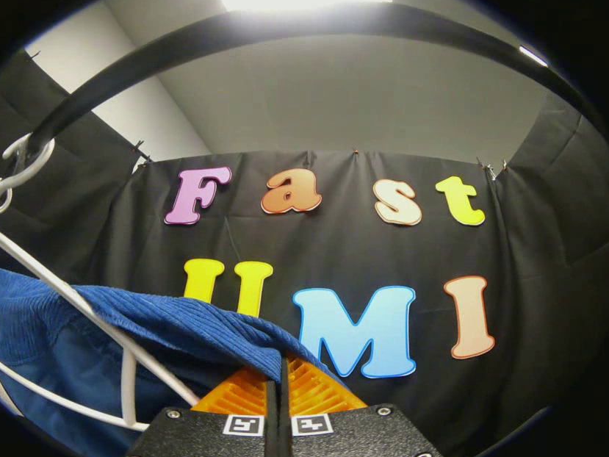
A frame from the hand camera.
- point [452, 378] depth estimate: 433 millimetres.
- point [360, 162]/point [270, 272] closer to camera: Point [270, 272].
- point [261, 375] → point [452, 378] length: 681 millimetres.
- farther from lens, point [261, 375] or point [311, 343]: Point [311, 343].
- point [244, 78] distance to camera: 1727 millimetres.
